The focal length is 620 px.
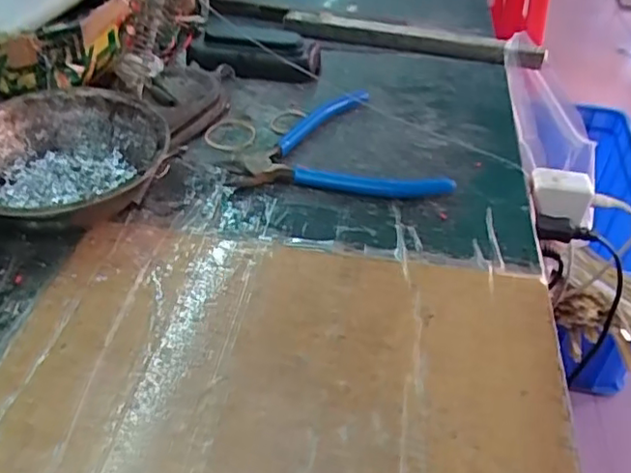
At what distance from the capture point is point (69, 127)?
41.0 centimetres

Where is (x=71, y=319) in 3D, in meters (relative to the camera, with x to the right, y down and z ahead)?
(-0.121, 0.042, 0.305)

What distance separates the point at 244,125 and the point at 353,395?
9.86 inches

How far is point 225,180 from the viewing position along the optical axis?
1.323ft

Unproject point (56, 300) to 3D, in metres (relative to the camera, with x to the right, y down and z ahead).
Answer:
(-0.133, 0.033, 0.314)

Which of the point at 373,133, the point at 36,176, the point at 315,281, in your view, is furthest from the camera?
the point at 373,133

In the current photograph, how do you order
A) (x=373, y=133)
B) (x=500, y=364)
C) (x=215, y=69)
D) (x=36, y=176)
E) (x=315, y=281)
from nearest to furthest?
(x=500, y=364)
(x=315, y=281)
(x=36, y=176)
(x=373, y=133)
(x=215, y=69)

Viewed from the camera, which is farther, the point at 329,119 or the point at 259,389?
the point at 329,119

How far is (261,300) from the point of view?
32.0 cm

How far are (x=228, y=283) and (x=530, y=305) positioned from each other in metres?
0.159

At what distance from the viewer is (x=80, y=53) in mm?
442

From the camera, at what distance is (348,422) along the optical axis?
0.268 m

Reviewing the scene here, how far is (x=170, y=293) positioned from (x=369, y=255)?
0.113 m

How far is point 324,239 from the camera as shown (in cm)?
36.5

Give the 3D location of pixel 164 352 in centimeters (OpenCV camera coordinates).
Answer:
(-7.1, 5.5, 29.0)

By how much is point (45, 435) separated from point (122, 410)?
1.24 inches

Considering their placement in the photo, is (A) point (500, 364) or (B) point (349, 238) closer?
(A) point (500, 364)

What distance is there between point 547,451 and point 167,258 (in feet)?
0.695

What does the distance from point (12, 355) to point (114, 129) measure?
0.579 feet

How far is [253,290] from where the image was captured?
1.067 feet

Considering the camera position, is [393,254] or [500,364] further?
[393,254]

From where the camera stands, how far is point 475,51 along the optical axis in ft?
1.848

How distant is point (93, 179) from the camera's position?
391 mm
